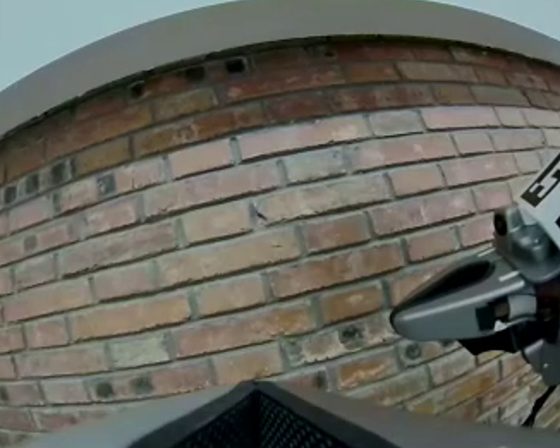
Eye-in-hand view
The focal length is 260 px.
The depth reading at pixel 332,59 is 482 mm.
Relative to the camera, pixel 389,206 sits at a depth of 439 mm.
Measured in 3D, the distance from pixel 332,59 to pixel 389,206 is 309 mm.
